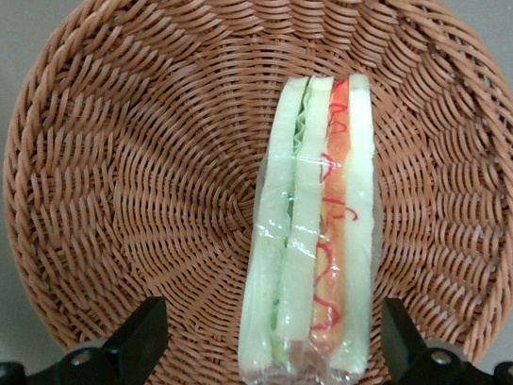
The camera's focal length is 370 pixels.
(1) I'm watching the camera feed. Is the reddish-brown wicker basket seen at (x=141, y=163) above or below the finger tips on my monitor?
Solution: above
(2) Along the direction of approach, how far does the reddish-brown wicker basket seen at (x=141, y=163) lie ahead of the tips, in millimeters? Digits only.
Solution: 87
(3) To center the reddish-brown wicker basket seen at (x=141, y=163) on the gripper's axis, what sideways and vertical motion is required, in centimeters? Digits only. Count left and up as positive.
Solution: 9.4, 5.3
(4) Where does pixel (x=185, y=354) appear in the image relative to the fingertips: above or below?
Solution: below
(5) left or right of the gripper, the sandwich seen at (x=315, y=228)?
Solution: right
